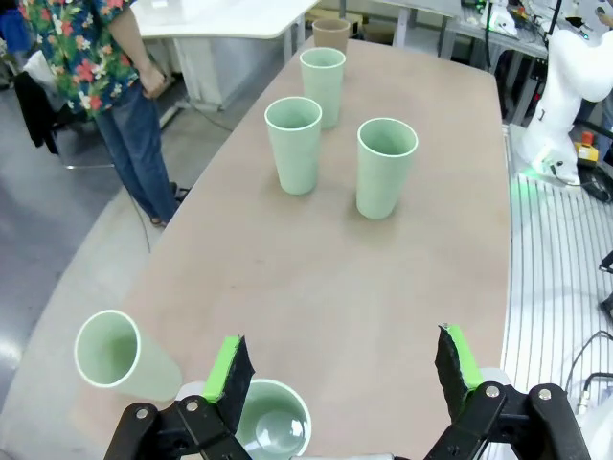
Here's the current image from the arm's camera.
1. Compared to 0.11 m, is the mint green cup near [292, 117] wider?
no
